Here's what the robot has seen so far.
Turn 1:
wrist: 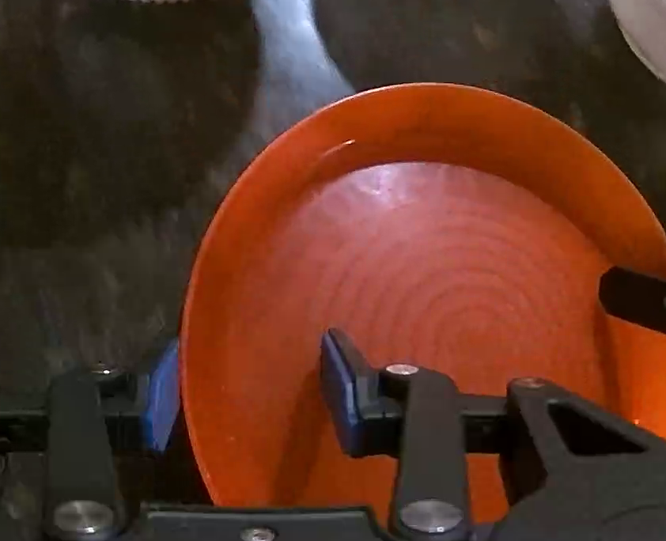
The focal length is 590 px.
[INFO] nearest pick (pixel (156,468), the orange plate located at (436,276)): Pixel (156,468)
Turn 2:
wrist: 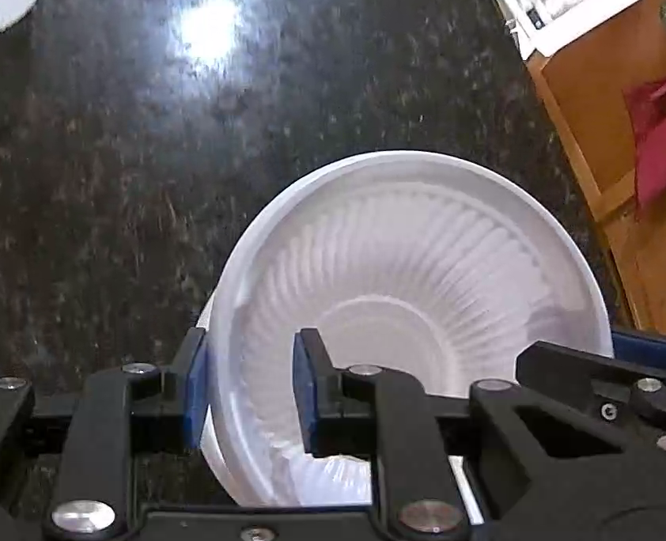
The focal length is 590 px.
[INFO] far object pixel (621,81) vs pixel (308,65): Pixel (621,81)
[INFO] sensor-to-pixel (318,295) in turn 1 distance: 17.9 centimetres
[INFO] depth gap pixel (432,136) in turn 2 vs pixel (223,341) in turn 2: 22.2 centimetres
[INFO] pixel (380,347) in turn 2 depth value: 21.0 centimetres
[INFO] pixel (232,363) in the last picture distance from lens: 14.3 centimetres
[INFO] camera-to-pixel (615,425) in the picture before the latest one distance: 8.4 centimetres
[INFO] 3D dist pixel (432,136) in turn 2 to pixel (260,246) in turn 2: 23.7 centimetres
